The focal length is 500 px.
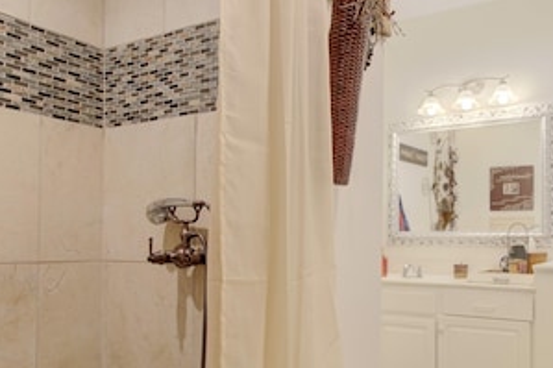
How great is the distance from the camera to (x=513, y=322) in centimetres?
246

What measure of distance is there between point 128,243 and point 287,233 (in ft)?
3.68

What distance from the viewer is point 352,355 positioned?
133 centimetres

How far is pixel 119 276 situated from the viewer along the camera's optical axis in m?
2.01

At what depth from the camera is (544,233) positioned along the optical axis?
9.18 ft

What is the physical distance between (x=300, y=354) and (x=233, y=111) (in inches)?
19.8

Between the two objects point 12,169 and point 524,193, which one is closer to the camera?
point 12,169

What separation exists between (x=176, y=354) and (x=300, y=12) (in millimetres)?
1223

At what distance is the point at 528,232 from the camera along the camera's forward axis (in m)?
2.88

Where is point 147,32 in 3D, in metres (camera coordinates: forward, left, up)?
(2.02, 0.44, 0.53)

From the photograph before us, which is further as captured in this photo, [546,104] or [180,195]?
[546,104]

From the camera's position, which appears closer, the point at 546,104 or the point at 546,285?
the point at 546,285

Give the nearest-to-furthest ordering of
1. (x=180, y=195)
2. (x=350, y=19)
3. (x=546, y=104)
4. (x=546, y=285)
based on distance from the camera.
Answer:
(x=350, y=19) → (x=180, y=195) → (x=546, y=285) → (x=546, y=104)

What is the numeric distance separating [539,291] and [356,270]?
157 centimetres

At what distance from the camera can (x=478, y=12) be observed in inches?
127

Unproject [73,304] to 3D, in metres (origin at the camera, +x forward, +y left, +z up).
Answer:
(1.99, 0.72, -0.46)

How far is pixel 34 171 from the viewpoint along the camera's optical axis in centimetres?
195

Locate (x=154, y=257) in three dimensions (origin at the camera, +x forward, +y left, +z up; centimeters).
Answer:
(173, 38, -25)

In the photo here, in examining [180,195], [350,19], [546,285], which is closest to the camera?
[350,19]

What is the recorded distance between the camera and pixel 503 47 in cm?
311

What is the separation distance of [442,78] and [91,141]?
7.59 ft

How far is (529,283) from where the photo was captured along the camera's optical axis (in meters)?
2.56

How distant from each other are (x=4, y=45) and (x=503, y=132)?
2.59m
